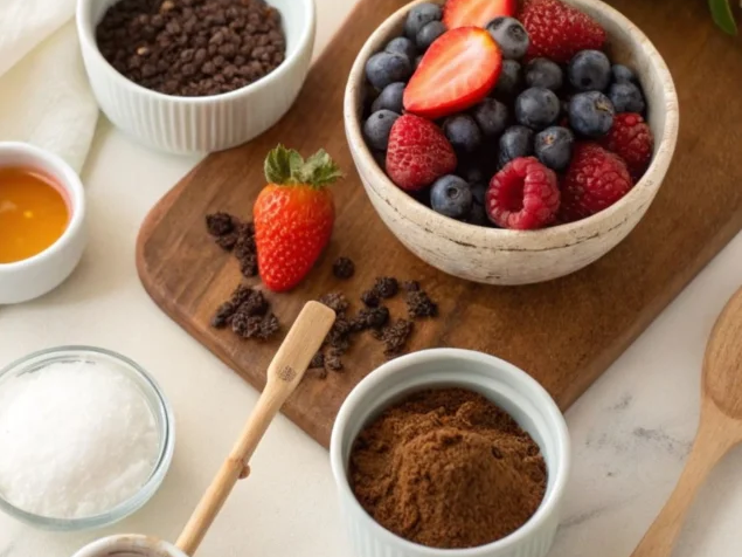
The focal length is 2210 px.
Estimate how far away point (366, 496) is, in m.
0.78
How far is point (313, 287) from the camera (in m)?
0.86
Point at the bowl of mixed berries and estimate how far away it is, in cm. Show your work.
Position in the image: (510, 128)
Edge pixels: (345, 112), (675, 142)
Apparent size = √((675 - 345)² + (142 - 112)²) = 331 px
Physical size ≈ 12.4 cm
Distance = focal length · physical size / apparent size = 2210 · 12.4 / 331 = 82.8 cm
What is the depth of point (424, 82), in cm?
83.2
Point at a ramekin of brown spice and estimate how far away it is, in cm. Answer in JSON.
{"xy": [450, 475], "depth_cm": 76.1}
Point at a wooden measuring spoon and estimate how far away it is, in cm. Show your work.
Position in the image: (259, 414)
Edge pixels: (186, 551), (323, 304)
Apparent size = √((323 - 186)² + (551 - 304)²) = 282 px
Physical size ≈ 10.1 cm
Distance = focal length · physical size / apparent size = 2210 · 10.1 / 282 = 79.2 cm
